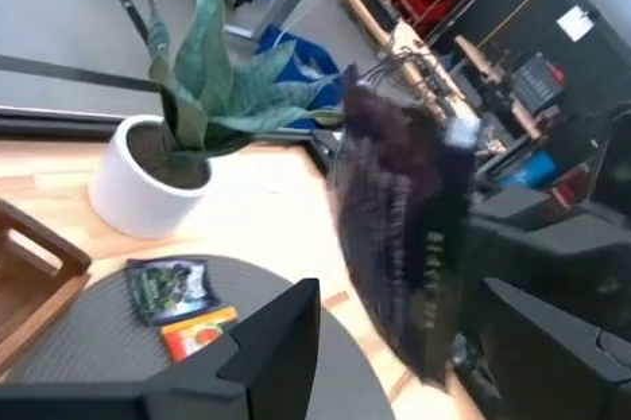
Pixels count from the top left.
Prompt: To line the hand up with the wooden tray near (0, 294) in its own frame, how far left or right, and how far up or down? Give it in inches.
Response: Go 10.3 inches left and 3.6 inches down.

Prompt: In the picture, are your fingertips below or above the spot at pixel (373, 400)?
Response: The fingertips appear above the spot at pixel (373, 400) in the picture.

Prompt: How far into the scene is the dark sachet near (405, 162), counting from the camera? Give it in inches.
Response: Its depth is about 3.2 inches.

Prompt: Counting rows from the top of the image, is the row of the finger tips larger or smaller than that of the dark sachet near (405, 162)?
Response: The row number is larger for the finger tips.

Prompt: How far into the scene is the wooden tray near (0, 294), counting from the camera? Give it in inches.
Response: Its depth is about 11.8 inches.

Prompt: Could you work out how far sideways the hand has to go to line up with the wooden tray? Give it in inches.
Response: For the wooden tray: 10.3 inches left.

